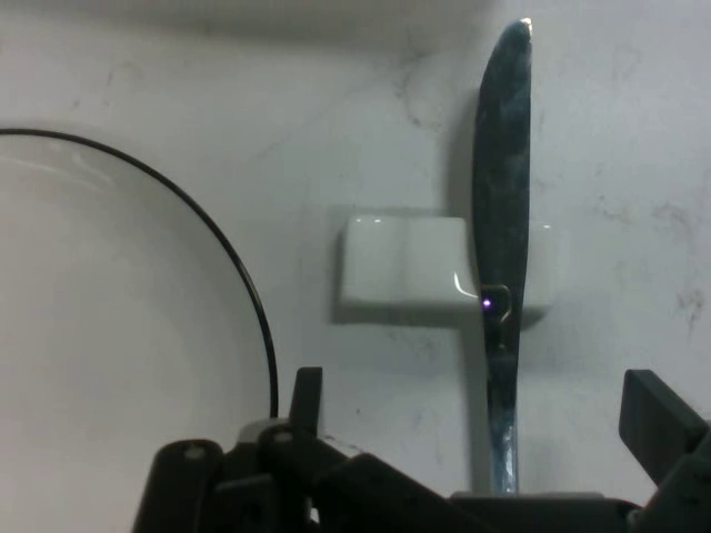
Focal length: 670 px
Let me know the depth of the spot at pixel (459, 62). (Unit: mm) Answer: About 242 millimetres.
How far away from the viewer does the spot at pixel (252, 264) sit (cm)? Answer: About 23.1 centimetres.
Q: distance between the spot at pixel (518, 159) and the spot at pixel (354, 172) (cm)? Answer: About 5.7 centimetres.
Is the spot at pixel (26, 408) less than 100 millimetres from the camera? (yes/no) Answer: No.
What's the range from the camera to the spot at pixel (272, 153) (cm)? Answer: About 23.8 centimetres.
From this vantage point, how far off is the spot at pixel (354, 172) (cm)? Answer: About 23.5 centimetres.
